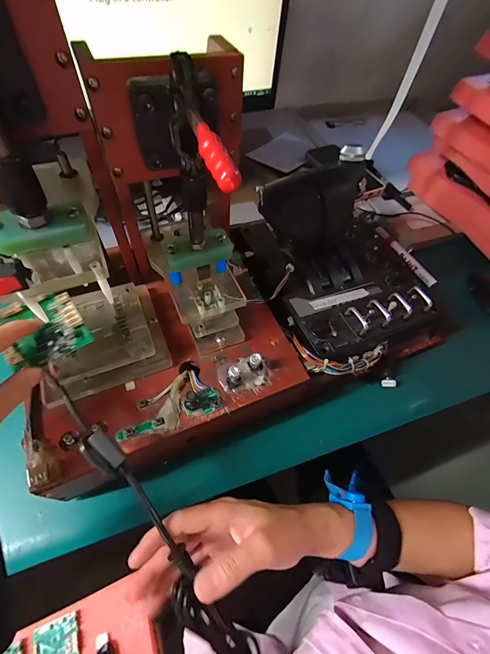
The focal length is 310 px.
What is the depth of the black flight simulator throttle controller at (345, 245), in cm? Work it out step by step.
Endpoints: (293, 172), (377, 346)
Physical size ~ 23.8 cm
Apparent size = sqrt((377 - 293)**2 + (346 - 172)**2) = 193 px
Distance from the camera = focal length * physical size / apparent size = 310 * 23.8 / 193 = 38.2 cm
